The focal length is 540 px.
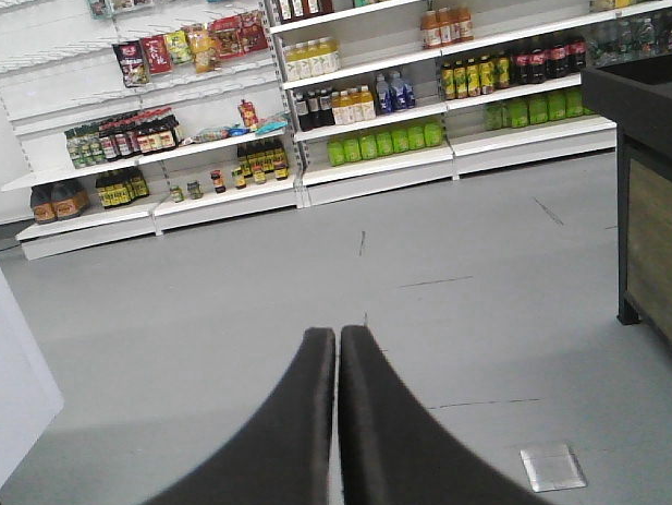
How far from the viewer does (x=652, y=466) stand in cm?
123.9

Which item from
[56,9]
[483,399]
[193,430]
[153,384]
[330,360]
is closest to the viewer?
[330,360]

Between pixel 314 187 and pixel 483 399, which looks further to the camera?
pixel 314 187

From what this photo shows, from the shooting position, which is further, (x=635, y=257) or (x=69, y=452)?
(x=69, y=452)

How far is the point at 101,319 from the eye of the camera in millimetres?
2502

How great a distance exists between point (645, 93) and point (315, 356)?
1221 mm

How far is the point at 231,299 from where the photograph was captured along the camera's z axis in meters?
2.388

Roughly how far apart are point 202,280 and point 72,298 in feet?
2.401

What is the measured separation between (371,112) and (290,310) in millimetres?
1453

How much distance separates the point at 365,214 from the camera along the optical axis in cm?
294.4

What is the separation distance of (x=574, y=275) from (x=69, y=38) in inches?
112.20

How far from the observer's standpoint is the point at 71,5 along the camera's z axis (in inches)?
114.67

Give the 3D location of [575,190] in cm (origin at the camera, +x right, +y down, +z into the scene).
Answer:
(117.5, -30.6, 266.6)

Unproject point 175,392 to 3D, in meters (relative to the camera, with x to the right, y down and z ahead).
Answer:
(-0.545, 0.474, 1.863)

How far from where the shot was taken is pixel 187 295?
2.533 metres

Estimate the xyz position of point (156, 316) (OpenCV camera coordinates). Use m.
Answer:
(-0.792, 0.283, 2.395)

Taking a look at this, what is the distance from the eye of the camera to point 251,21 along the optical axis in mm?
2894

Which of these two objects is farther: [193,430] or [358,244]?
[358,244]

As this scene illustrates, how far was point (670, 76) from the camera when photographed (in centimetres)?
124.0

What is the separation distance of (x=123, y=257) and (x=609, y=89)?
272.6 centimetres

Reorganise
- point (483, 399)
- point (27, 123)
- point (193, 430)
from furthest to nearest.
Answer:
point (27, 123) → point (193, 430) → point (483, 399)

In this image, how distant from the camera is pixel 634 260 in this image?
1541mm

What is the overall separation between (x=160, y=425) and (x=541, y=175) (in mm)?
2285
